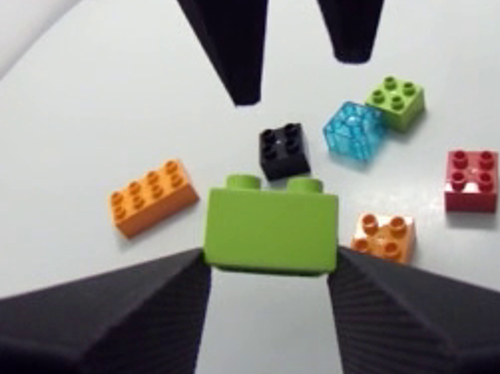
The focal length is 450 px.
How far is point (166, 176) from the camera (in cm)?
32.4
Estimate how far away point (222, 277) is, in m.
0.270
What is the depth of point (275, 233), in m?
0.107
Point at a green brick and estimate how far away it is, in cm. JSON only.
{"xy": [271, 227], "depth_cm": 10.7}
